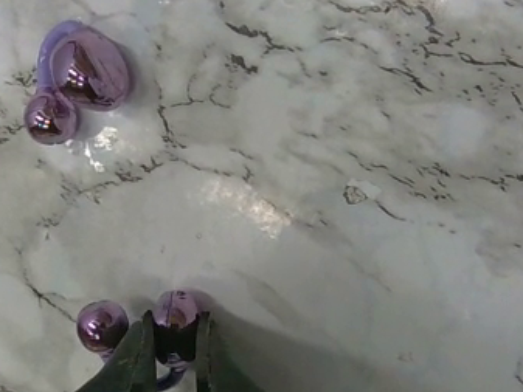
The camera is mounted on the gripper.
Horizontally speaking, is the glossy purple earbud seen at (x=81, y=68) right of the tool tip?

no

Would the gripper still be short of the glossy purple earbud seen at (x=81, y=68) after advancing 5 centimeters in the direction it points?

no

